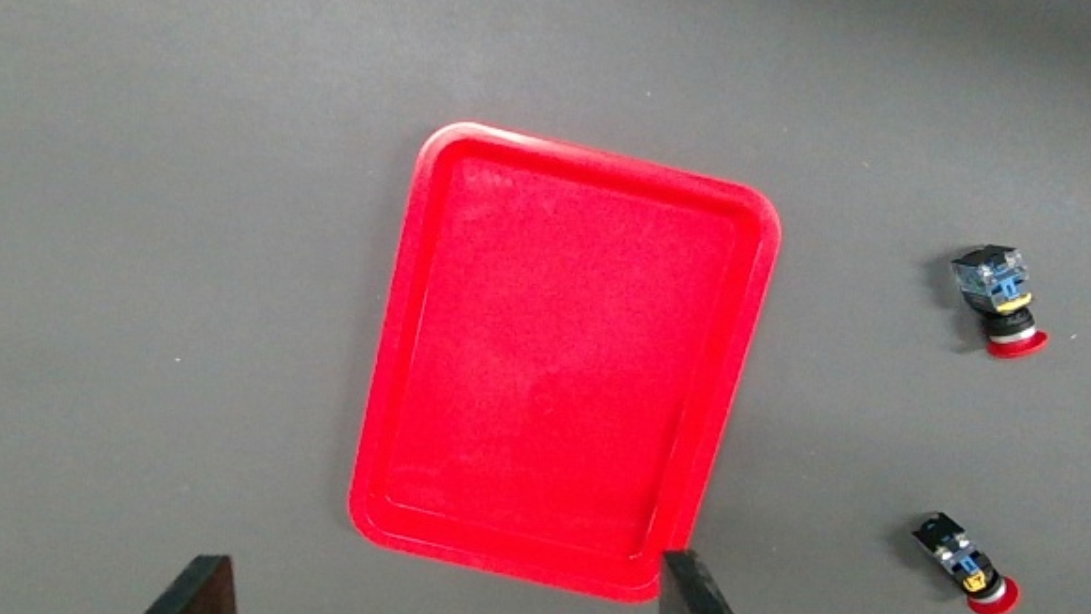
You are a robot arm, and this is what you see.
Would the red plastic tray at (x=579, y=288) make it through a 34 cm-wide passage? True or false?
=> True
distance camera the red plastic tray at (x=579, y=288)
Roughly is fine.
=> 55 cm
